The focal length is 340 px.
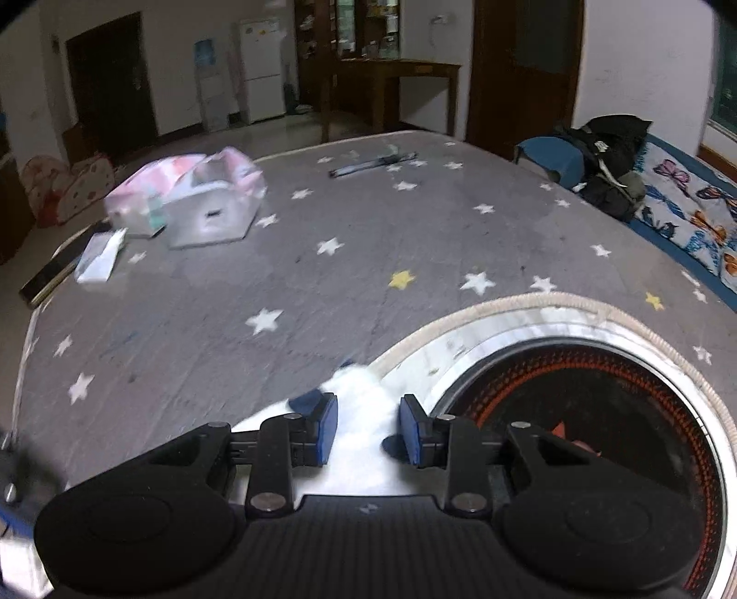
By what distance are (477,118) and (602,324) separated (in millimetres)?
2759

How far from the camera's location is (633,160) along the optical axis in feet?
3.964

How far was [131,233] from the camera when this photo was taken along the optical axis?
33.8cm

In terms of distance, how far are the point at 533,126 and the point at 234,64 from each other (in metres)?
3.600

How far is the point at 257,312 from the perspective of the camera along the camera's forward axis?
24.1 cm

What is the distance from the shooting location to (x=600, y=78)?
1.302 meters

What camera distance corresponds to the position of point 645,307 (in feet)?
0.809

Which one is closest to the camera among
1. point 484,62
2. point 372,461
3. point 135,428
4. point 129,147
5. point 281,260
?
point 372,461

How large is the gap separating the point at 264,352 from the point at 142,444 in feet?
0.330

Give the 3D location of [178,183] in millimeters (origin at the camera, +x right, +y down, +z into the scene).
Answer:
(-187, -134, 284)

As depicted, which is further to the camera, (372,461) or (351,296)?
(351,296)

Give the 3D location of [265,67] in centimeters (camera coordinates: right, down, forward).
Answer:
(-125.4, -308.7, 324.8)

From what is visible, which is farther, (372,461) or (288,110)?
(288,110)

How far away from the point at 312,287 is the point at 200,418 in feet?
0.423

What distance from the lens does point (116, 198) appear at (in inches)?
12.55

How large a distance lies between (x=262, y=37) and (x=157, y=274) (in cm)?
443.4

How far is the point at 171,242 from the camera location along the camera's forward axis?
307 mm

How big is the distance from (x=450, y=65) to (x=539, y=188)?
2530 mm

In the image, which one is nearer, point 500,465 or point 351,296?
point 500,465

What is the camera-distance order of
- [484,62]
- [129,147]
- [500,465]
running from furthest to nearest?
[129,147] > [484,62] > [500,465]

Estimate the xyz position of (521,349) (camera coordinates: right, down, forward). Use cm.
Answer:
(10.3, 2.0, 21.4)

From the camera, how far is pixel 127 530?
4.0 centimetres

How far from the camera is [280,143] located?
2.886 m
